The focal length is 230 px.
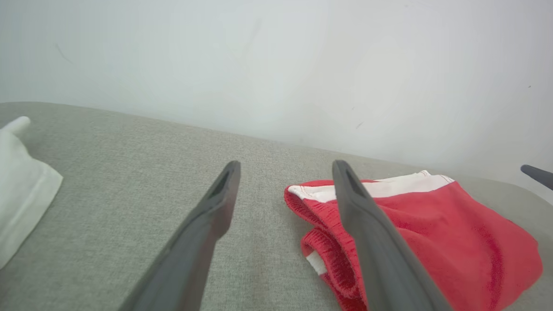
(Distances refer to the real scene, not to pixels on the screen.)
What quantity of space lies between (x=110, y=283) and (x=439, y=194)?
1.231 feet

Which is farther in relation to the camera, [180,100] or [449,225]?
[180,100]

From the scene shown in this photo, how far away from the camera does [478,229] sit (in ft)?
0.81

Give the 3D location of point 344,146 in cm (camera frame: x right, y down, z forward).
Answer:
(16.5, -2.1, 54.2)

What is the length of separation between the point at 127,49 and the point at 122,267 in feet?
1.30

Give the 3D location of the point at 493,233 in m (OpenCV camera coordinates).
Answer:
(0.246, 0.088, 0.233)

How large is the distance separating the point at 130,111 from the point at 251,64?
0.26 m

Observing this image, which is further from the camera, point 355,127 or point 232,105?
point 355,127

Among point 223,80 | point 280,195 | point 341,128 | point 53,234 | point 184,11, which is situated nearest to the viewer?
point 53,234

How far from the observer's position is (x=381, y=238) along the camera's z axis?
67mm

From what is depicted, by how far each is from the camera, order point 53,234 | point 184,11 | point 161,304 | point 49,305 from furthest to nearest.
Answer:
point 184,11 → point 53,234 → point 49,305 → point 161,304

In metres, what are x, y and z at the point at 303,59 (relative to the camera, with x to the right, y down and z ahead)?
(0.052, -0.183, 0.431)

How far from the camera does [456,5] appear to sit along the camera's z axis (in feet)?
1.31

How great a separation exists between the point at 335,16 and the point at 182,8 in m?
0.26

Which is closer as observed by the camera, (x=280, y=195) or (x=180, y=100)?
(x=280, y=195)

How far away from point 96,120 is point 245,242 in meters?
0.26

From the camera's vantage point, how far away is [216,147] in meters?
0.29

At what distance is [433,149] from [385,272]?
634 millimetres

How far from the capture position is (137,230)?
0.556 ft

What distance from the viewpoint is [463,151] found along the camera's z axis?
0.58 metres

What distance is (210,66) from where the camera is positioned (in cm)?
42.5

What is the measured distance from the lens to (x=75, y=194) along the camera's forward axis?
0.18 metres

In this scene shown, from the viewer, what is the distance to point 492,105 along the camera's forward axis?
511 millimetres
